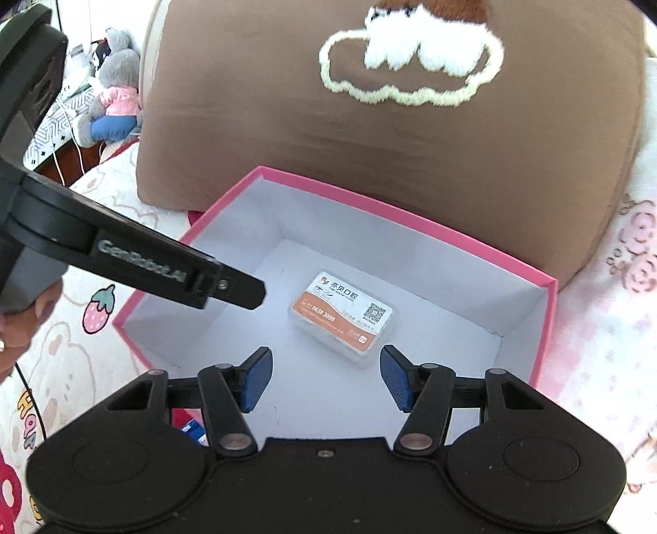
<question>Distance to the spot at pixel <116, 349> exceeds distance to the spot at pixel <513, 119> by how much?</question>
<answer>I'd say 144 mm.</answer>
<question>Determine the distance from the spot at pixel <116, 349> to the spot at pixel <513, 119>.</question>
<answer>The distance is about 457 mm.</answer>
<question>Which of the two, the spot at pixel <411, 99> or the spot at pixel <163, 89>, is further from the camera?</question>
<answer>The spot at pixel <163, 89>, it's more distant.</answer>
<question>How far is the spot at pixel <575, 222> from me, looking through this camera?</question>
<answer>174 mm, roughly.</answer>
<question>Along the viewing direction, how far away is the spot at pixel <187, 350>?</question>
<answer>286 mm or so.</answer>
